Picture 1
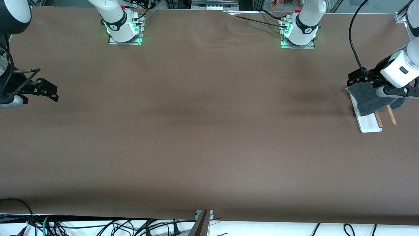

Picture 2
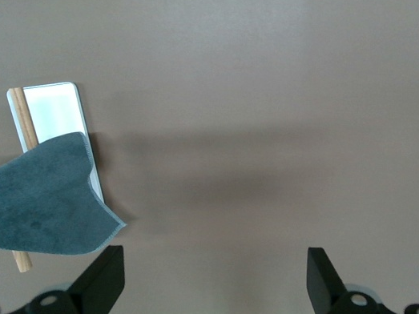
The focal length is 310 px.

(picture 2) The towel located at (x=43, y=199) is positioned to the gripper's left.
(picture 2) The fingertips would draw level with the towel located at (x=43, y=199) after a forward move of 0.239 m.
